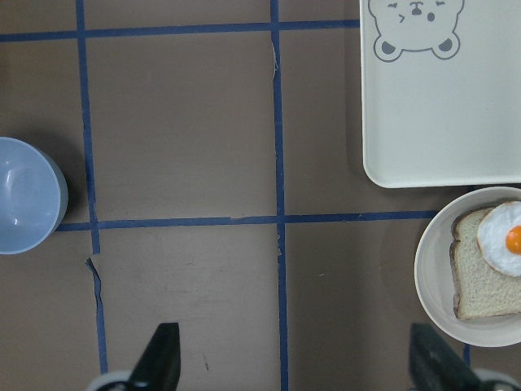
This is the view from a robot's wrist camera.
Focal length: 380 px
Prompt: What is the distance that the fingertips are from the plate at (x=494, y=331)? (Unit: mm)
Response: 438 millimetres

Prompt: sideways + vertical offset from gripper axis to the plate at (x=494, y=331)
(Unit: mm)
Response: 282 millimetres right and 147 millimetres down

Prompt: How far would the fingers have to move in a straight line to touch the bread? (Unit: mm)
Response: 410 millimetres

